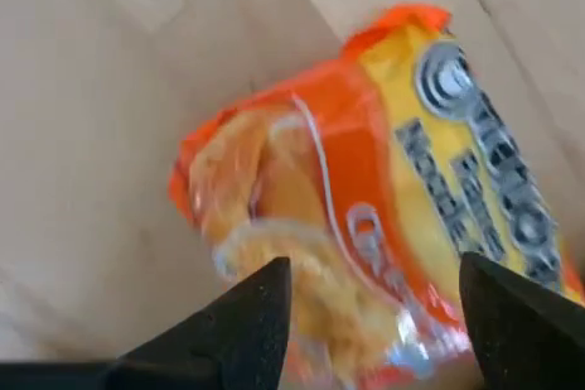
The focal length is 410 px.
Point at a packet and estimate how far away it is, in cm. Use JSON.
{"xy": [356, 173], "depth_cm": 8.8}
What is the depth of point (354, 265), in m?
0.090
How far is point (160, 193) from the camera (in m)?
0.122
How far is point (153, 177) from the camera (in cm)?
12.0
